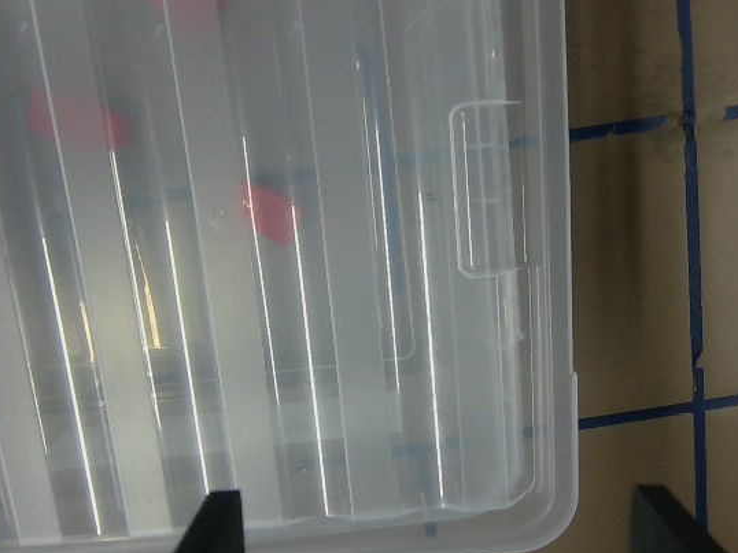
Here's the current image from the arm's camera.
I want to know how far point [709, 24] is from the camera. Roughly is fine. Answer: 46 centimeters
Find the distance between point [730, 384] and the camera. Roughly is fine. Answer: 53 centimeters
What's the camera depth reading for point [189, 519]? Roughly is fine. Answer: 41 centimeters
